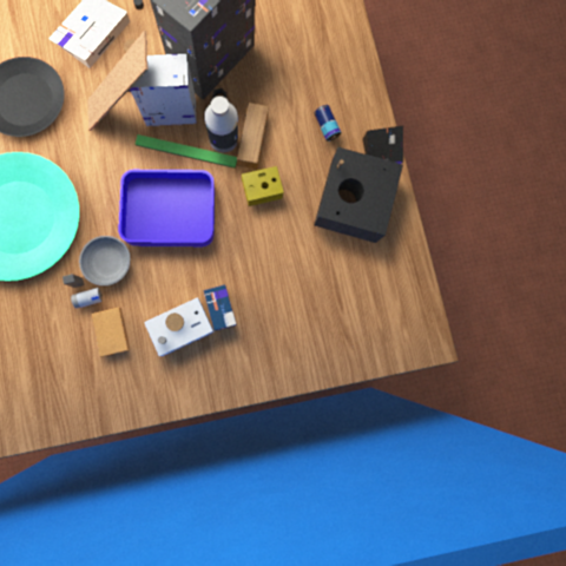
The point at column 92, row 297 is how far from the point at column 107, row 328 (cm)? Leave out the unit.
6

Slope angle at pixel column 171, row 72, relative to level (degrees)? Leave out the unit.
0

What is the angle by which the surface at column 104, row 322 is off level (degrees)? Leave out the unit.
0

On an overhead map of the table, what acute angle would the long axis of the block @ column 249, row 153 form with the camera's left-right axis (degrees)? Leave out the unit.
80

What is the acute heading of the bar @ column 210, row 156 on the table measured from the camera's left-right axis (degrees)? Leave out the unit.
13

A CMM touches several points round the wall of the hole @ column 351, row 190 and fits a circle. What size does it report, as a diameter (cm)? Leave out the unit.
5

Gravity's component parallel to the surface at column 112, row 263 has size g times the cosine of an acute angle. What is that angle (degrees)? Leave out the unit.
90

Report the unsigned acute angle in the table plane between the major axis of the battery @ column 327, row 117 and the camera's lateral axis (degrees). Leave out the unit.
67

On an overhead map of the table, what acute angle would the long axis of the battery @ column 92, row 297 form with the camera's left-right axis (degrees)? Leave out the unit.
16

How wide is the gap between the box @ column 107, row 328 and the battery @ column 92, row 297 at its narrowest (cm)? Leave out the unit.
2

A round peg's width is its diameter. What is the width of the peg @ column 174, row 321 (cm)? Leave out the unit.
3

